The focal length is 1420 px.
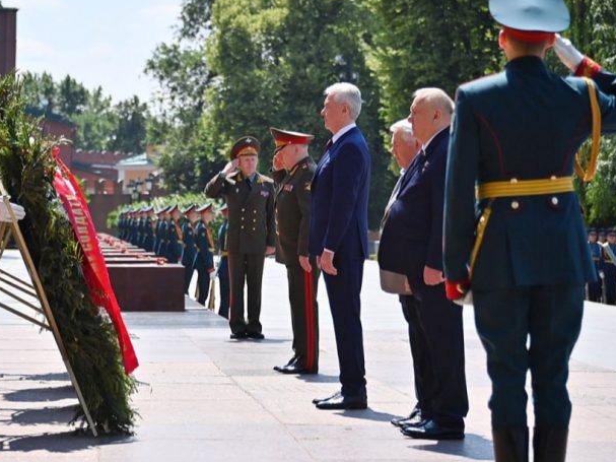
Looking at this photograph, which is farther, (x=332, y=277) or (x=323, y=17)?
(x=323, y=17)

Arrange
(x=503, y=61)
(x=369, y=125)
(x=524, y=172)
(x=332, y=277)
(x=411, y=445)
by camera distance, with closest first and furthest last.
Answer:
(x=524, y=172)
(x=411, y=445)
(x=332, y=277)
(x=503, y=61)
(x=369, y=125)

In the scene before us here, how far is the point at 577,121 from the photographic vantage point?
5.48m

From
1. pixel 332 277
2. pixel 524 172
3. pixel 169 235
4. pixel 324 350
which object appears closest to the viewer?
pixel 524 172

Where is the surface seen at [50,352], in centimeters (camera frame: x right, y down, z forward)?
(-236, 111, 1291)

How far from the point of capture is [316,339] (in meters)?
11.1

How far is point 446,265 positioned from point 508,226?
290mm

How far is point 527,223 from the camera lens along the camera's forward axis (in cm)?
540

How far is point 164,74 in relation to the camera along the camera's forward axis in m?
77.0

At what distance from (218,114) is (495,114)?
58.2 meters

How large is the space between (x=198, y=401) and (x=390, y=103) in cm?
3904

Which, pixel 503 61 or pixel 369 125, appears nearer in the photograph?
pixel 503 61

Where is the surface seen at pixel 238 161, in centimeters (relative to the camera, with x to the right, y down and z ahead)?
(-75, -75, 1539)

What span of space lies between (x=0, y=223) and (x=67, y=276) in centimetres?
57

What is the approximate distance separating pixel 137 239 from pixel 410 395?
1164 inches

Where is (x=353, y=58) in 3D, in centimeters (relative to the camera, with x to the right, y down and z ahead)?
(204, -772, 6358)

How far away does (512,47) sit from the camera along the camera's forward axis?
5494 mm

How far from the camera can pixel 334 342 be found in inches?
578

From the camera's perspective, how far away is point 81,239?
8.00 m

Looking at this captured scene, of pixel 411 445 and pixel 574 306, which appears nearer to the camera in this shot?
pixel 574 306

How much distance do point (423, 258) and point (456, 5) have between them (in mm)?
38153

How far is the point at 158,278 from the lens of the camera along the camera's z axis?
1858cm

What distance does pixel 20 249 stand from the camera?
26.1 feet
